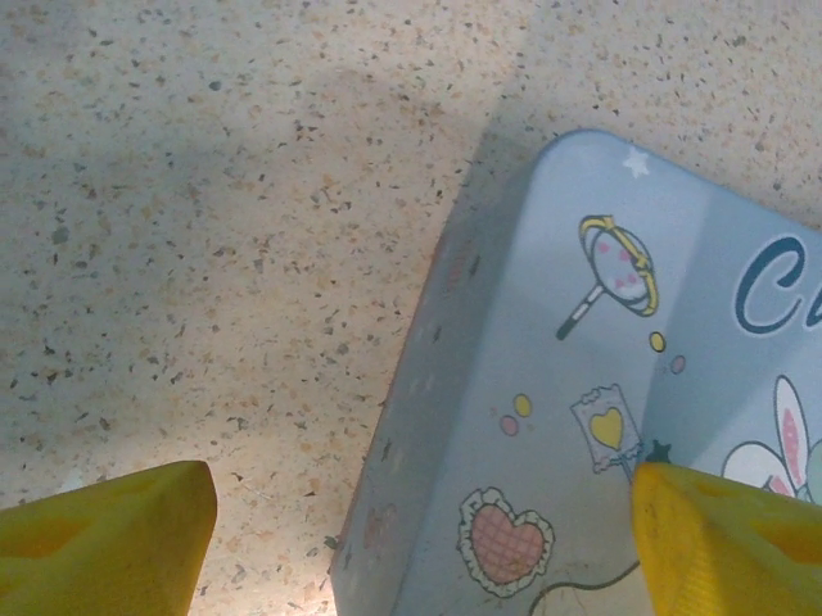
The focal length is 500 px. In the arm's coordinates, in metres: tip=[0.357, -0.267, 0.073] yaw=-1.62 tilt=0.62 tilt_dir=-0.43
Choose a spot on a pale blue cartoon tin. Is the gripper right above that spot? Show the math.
Pale blue cartoon tin: pixel (618, 317)
Spot straight below the gripper: (417, 490)
Error right in the picture ≈ 0.036 m
Error up in the picture ≈ 0.033 m
Picture right, in the arm's axes = (cos(yaw), sin(yaw)) = (cos(-1.62), sin(-1.62)) = (-0.049, -0.999)
Picture up, in the arm's axes = (-sin(yaw), cos(yaw)) = (0.999, -0.049)
Move = error right × picture right + error up × picture up = 0.036 × (-0.049, -0.999) + 0.033 × (0.999, -0.049) = (0.031, -0.038) m
New position = tip + move = (0.357, -0.267) + (0.031, -0.038) = (0.388, -0.305) m
Length of the move = √(0.031² + (-0.038)²) = 0.049 m
Lined up (within 0.02 m)? 0.049 ≥ 0.02, so no
